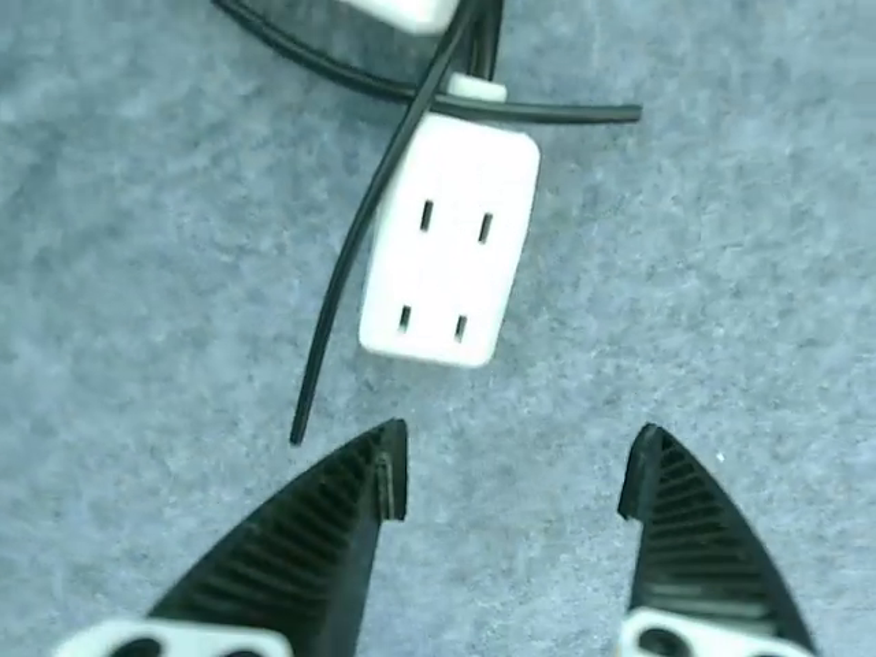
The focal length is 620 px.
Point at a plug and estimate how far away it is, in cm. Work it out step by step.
Location: (452, 222)
Edge pixels: (421, 359), (473, 123)
Size in the image = √((473 - 421)² + (359 - 123)²) = 242 px
Actual size ≈ 5.0 cm
Depth = focal length × actual size / size in the image = 620 × 5.0 / 242 = 12.8 cm
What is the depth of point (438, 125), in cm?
11.7
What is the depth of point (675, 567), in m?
0.089
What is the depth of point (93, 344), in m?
0.161
